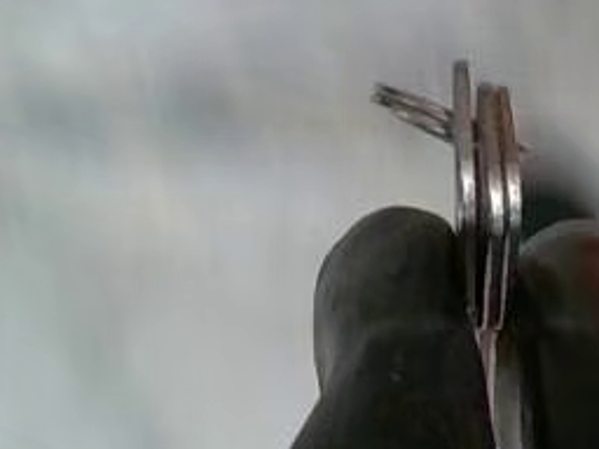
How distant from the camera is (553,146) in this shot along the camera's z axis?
64.9 cm

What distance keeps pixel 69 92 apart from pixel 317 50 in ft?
0.603

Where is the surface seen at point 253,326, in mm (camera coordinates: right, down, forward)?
(-31, 76, 707)

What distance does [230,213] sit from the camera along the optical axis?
0.702m

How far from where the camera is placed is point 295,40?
679mm

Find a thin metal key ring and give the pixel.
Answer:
(480, 155)

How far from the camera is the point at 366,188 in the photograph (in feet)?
2.233

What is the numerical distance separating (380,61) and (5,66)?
0.273 meters

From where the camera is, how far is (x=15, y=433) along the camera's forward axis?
0.750 m

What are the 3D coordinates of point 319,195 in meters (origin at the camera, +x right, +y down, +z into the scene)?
(0.016, -0.020, 0.688)

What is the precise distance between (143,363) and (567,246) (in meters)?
0.660

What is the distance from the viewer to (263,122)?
69.0 cm

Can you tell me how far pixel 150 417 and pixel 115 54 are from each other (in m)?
0.268

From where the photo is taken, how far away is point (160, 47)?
0.698 m

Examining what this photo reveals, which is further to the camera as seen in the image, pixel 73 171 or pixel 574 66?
pixel 73 171

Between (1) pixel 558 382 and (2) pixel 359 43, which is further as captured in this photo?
(2) pixel 359 43

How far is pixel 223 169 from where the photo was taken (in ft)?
2.293
